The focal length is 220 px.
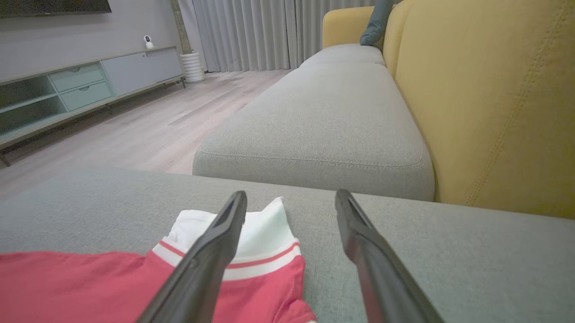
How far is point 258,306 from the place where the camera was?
6.50 inches

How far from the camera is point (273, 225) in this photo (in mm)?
211

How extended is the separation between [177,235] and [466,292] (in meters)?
0.261

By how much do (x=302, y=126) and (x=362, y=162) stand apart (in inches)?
6.83

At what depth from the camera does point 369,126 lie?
0.512 m

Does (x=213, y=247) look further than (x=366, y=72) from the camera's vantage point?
No

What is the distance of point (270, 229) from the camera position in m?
0.208

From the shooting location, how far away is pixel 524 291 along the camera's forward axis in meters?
0.166

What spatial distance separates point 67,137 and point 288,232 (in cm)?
240.2

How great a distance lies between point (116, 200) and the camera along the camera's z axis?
32.3 cm

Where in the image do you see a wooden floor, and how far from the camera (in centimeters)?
(157, 125), 174.0 centimeters

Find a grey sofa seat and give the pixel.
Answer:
(314,112)

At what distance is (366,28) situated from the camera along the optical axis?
2.018 m

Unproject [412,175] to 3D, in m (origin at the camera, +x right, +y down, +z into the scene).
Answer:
(0.238, -0.008, 0.422)

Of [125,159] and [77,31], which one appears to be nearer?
[125,159]

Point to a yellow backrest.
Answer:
(494, 112)

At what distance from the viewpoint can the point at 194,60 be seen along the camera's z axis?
3.035m

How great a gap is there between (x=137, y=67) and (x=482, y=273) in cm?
290.8

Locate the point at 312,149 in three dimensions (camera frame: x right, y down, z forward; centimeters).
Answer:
(5.2, -6.3, 46.6)

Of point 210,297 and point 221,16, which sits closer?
point 210,297
